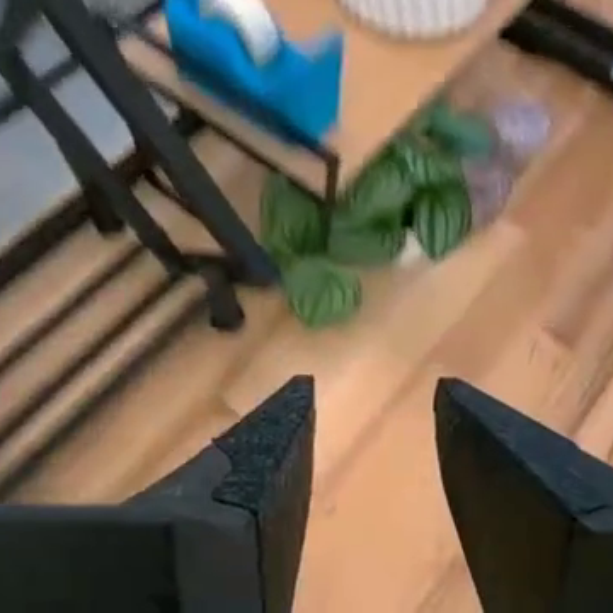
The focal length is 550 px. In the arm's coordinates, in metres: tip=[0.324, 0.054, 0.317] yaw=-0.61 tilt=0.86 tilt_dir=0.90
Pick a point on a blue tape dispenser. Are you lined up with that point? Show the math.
Blue tape dispenser: pixel (271, 77)
Spot straight below the gripper: (296, 560)
Gap right in the image ≈ -0.028 m
Gap up in the image ≈ 0.238 m
Image right, in the arm's axes = (cos(yaw), sin(yaw)) = (cos(-0.61), sin(-0.61)) = (0.820, -0.573)
Image up, in the arm's axes = (-sin(yaw), cos(yaw)) = (0.573, 0.820)
Move = gap right × image right + gap up × image up = -0.028 × (0.820, -0.573) + 0.238 × (0.573, 0.820) = (0.113, 0.211) m
Goal = tip + move = (0.324, 0.054) + (0.113, 0.211) = (0.437, 0.265) m
Length of the move = √(0.113² + 0.211²) = 0.239 m
Lined up (within 0.02 m)? 0.239 ≥ 0.02, so no
